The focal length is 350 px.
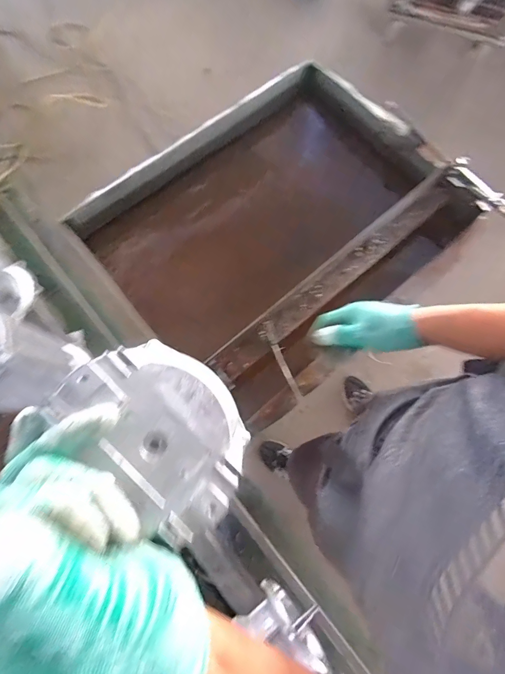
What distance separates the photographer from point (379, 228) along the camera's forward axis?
0.72 metres

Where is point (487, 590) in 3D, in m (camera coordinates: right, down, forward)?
(0.125, 0.135, 0.185)

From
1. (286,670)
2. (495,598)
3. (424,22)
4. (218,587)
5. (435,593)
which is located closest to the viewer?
(495,598)

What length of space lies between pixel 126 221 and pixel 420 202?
0.64 metres

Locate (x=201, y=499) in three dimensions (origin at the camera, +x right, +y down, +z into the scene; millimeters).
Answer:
(-30, 96, 210)

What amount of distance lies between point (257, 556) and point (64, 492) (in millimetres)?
1280

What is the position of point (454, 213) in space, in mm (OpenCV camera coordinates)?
(447, -273, 772)

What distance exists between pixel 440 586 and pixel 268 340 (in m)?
0.47

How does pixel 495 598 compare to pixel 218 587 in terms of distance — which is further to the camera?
pixel 218 587

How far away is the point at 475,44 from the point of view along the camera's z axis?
5.843 ft

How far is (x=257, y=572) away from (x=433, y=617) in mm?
1178

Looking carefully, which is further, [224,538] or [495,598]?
[224,538]

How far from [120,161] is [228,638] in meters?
1.91

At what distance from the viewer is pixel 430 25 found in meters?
1.77

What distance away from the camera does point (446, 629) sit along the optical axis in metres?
0.20

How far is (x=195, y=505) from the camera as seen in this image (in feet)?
0.68

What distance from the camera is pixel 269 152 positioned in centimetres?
90.8

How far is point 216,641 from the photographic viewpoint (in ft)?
0.67

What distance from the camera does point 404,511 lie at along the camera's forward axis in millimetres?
285

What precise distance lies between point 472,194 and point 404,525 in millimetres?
705

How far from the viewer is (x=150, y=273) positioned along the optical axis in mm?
835

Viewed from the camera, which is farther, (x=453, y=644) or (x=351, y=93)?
(x=351, y=93)

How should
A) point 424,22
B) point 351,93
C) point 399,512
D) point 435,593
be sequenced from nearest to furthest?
point 435,593, point 399,512, point 351,93, point 424,22
